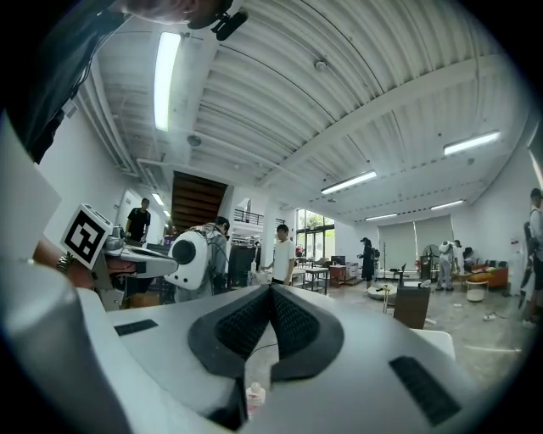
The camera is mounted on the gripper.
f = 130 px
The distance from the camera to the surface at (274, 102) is 1284 mm.
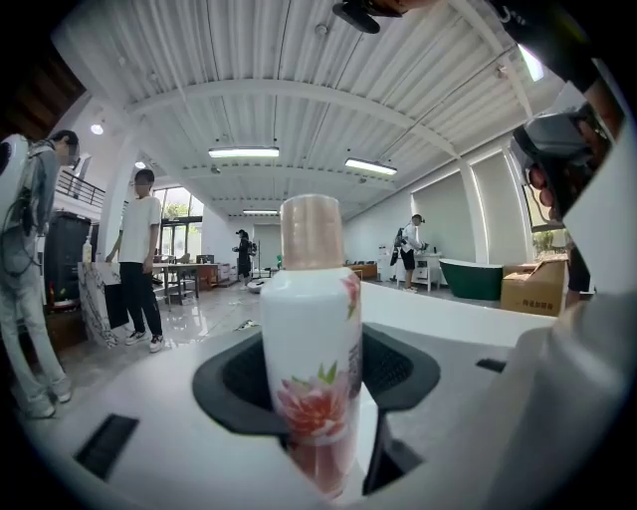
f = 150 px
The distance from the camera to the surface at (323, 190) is 4423 mm.
